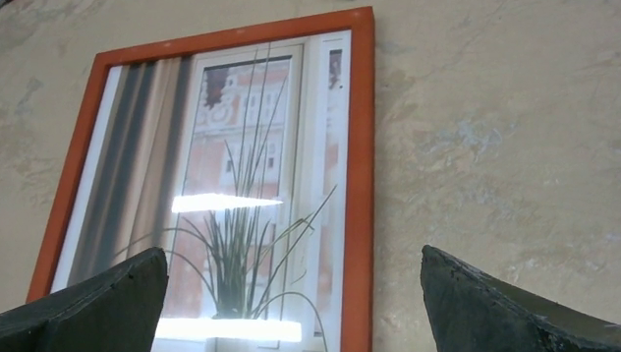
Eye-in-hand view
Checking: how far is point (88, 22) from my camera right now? approximately 565 millimetres
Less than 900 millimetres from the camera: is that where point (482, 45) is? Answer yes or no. yes
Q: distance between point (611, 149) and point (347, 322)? approximately 235 millimetres
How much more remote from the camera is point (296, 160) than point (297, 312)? approximately 51 millimetres
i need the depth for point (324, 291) approximately 333 millimetres
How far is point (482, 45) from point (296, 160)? approximately 195 millimetres
